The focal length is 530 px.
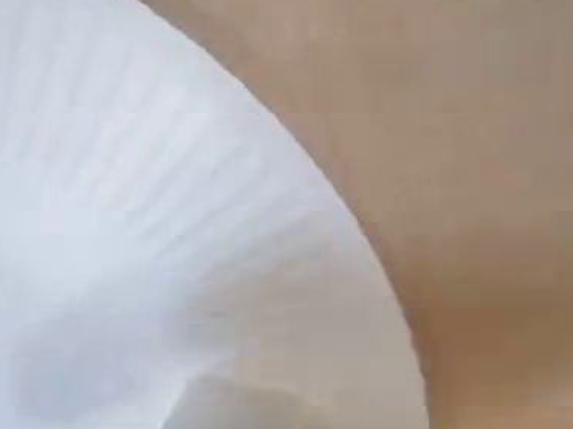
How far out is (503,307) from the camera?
12.1 cm

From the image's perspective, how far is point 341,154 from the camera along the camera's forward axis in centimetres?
10.8

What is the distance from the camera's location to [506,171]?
113mm

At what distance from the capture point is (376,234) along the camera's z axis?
0.113 m

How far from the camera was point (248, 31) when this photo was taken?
100 millimetres

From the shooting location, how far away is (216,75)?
9.9 cm

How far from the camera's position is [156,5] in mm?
97
